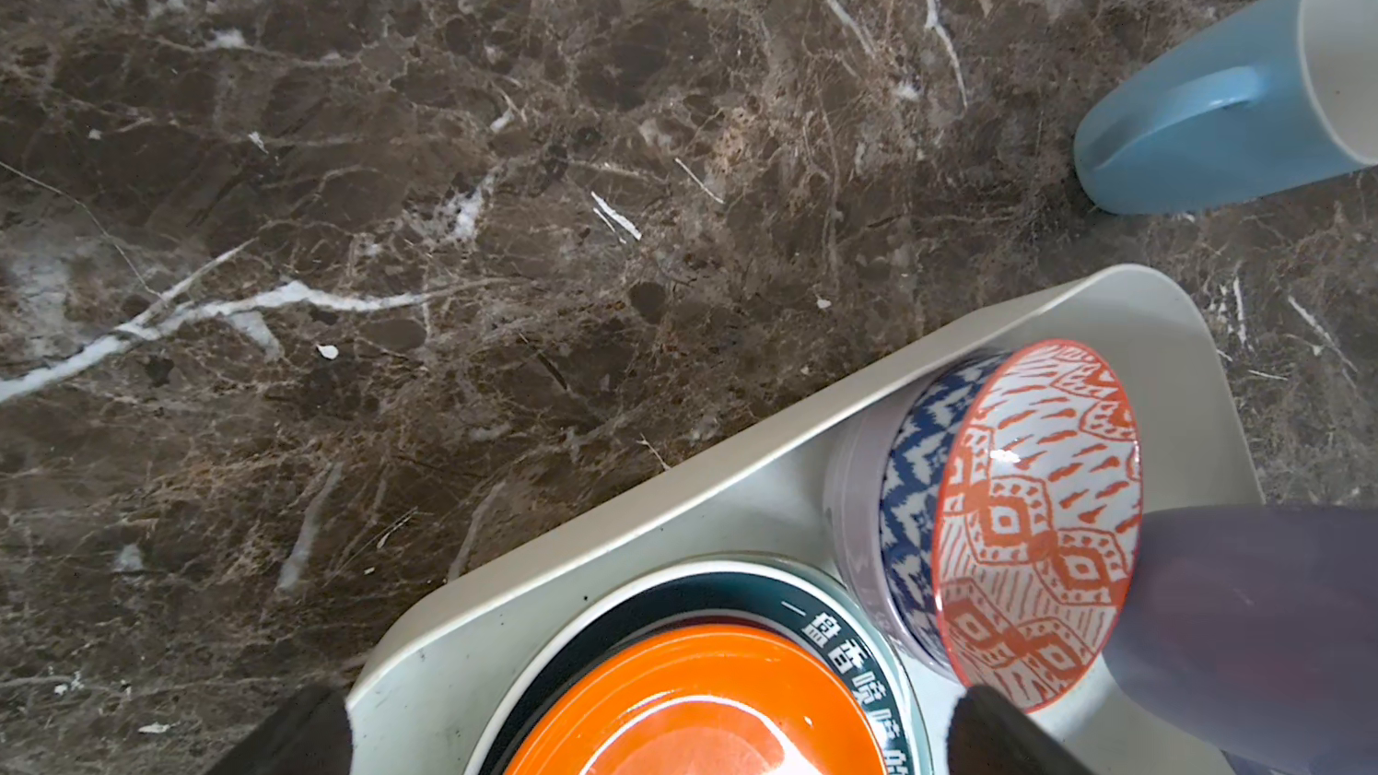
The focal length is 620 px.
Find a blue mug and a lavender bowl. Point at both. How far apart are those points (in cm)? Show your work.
Blue mug: pixel (1225, 103), depth: about 25.3 cm
Lavender bowl: pixel (847, 487), depth: about 22.0 cm
Difference in the image plane: about 21.7 cm
Depth difference = 25.3 - 22.0 = 3.3 cm
Distance = sqrt(difference in the image plane^2 + depth difference^2) = sqrt(21.7^2 + 3.3^2) = 21.9 cm
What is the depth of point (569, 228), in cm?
25.1
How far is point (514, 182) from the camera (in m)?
0.244
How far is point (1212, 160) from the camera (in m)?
0.288
